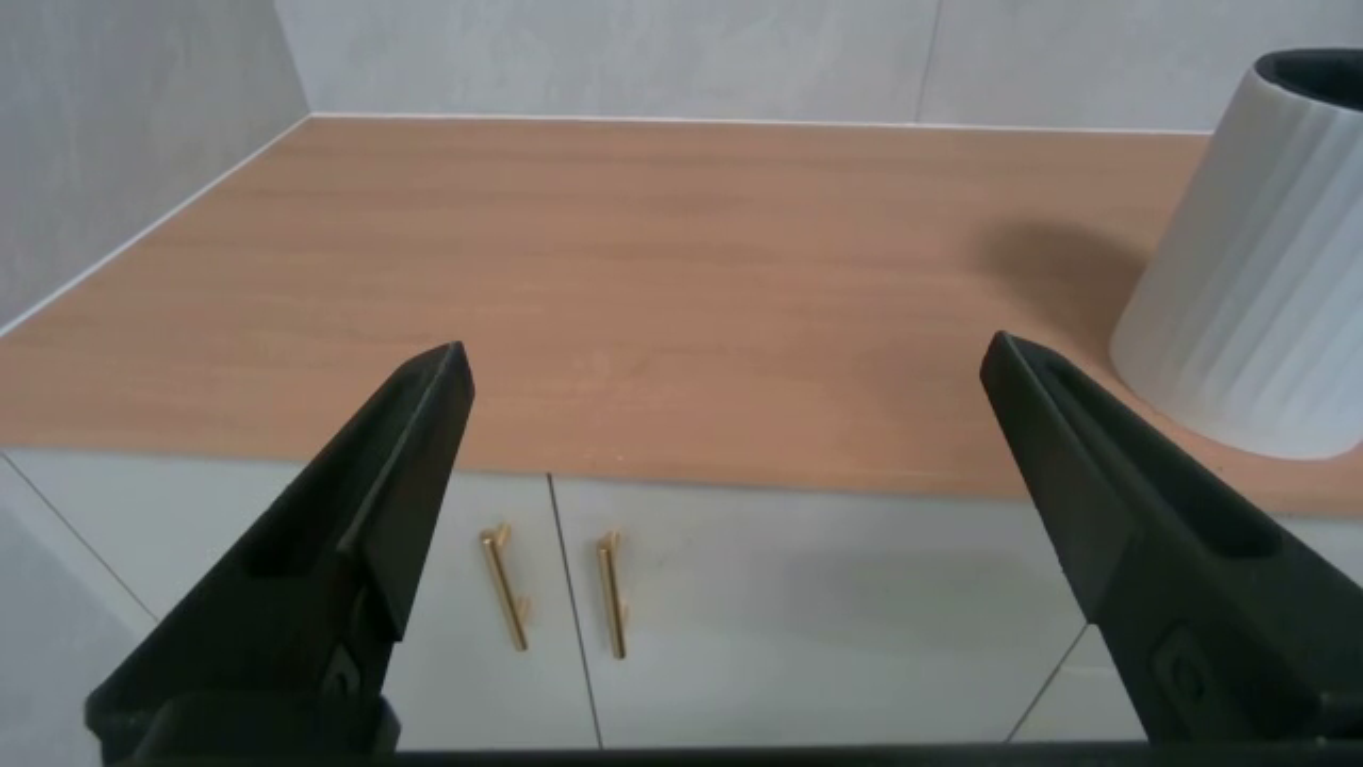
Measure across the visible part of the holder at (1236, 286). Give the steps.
Real size ~ 21.1 cm
Edges: (1236, 90), (1236, 446)
Apparent size = 446 - 90 = 356 px
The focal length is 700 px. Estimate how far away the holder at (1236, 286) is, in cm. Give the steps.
Distance from the camera = focal length * real size / apparent size = 700 * 21.1 / 356 = 41.5 cm
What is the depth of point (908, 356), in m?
0.504
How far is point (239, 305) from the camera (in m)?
0.559
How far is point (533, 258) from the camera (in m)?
0.610
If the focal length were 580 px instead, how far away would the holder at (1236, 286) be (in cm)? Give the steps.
Distance from the camera = focal length * real size / apparent size = 580 * 21.1 / 356 = 34.4 cm
